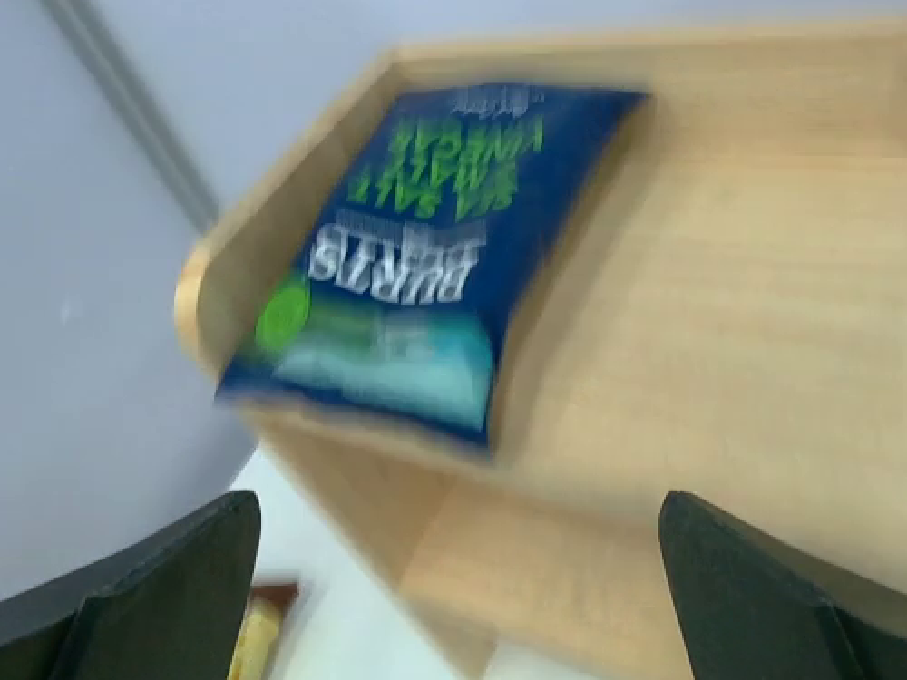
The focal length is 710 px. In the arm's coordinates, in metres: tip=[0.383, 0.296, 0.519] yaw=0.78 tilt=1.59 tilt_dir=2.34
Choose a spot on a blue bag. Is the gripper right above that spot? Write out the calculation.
Blue bag: at (387, 321)
Where the gripper would land: (537, 656)
Gap right in the picture: about -0.042 m
Gap up in the picture: about 0.120 m
Picture right, in the arm's axes = (cos(yaw), sin(yaw)) = (cos(0.78), sin(0.78)) = (0.711, 0.703)
Picture up, in the arm's axes = (-sin(yaw), cos(yaw)) = (-0.703, 0.711)
Move = gap right * picture right + gap up * picture up = -0.042 * (0.711, 0.703) + 0.120 * (-0.703, 0.711) = (-0.114, 0.056) m
Target = tip + move = (0.383, 0.296) + (-0.114, 0.056) = (0.269, 0.352) m
Distance to move = sqrt((-0.114)^2 + 0.056^2) = 0.127 m
Lined up (within 0.02 m)? 0.127 >= 0.02, so no
